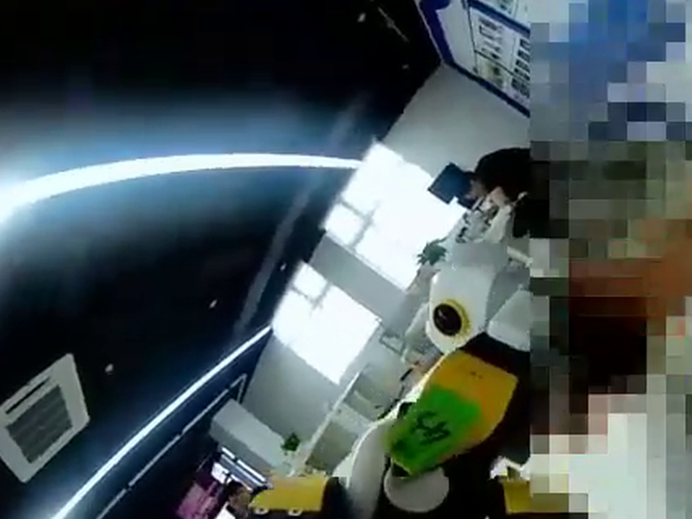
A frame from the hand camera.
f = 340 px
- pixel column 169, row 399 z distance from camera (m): 3.9
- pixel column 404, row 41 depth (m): 3.4
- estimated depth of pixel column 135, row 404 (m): 3.2
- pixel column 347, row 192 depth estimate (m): 5.2
